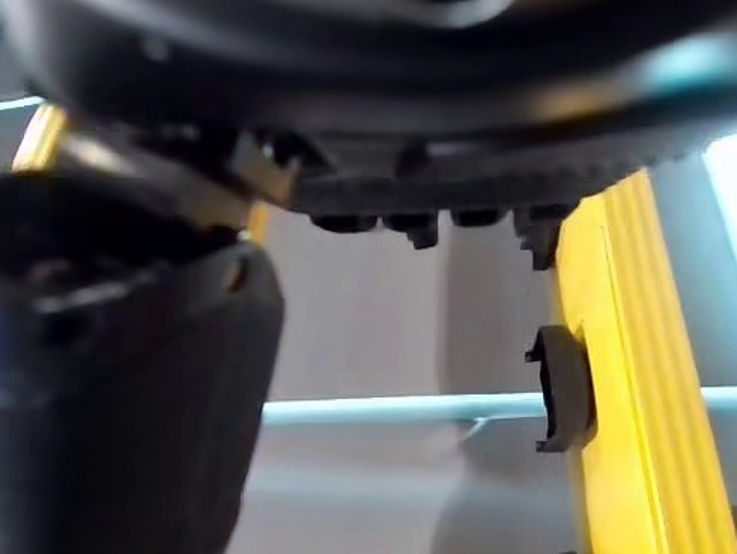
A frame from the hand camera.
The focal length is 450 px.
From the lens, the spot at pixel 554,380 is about 0.45 m away.
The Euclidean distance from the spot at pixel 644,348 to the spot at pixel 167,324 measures 0.35 m.
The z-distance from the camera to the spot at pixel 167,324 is 0.06 m.
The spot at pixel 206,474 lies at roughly 0.07 m from the camera.
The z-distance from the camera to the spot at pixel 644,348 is 0.32 m.
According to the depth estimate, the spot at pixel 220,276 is 0.06 m from the camera.
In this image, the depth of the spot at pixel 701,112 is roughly 0.05 m.
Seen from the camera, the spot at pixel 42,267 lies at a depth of 0.05 m.
